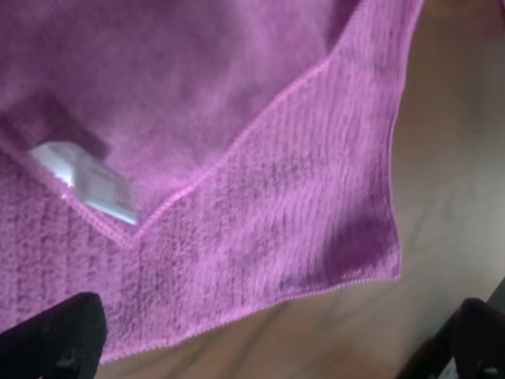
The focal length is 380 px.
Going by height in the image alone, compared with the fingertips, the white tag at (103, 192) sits higher.
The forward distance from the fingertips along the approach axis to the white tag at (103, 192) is 5 centimetres.
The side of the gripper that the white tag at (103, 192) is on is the left.
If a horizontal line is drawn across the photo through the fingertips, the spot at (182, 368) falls below it.
